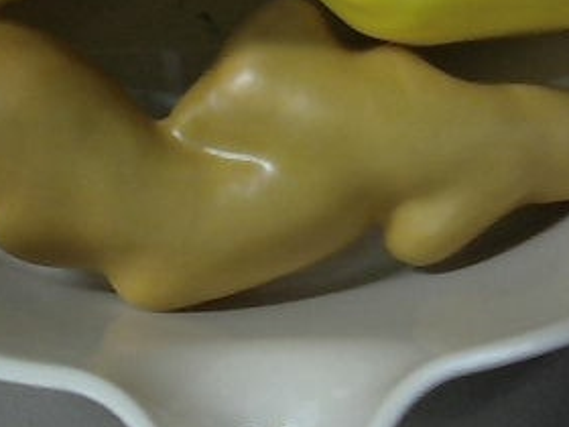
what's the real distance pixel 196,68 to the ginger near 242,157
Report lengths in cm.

Roughly 3.8 centimeters.

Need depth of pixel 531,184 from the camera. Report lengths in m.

Roughly 0.174 meters.

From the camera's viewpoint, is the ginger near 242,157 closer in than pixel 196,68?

Yes.

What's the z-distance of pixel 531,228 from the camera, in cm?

Roughly 19.0 centimeters.

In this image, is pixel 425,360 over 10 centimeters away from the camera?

Yes.

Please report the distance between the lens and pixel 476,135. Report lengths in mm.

Roughly 169 millimeters.

